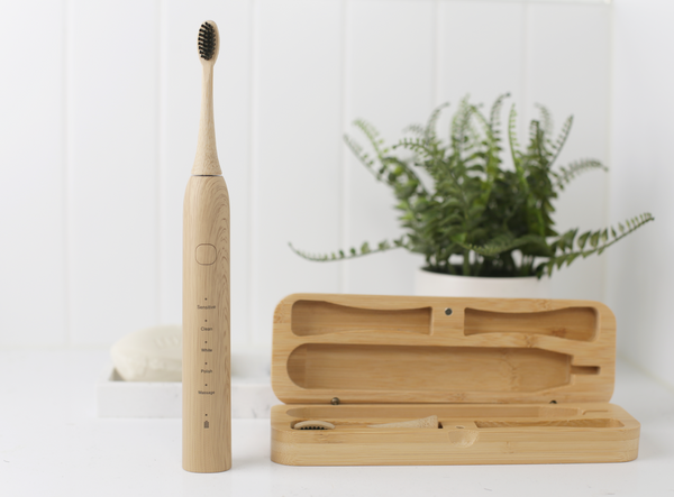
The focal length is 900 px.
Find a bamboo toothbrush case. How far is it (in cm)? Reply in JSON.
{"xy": [447, 378], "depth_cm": 59.6}
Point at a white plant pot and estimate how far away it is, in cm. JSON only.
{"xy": [480, 286], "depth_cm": 63.6}
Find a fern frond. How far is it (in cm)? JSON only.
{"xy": [353, 250], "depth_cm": 67.0}
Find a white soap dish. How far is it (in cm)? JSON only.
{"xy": [170, 392], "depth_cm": 60.2}
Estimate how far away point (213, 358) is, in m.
0.512
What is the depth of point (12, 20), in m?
0.740
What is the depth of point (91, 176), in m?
0.754
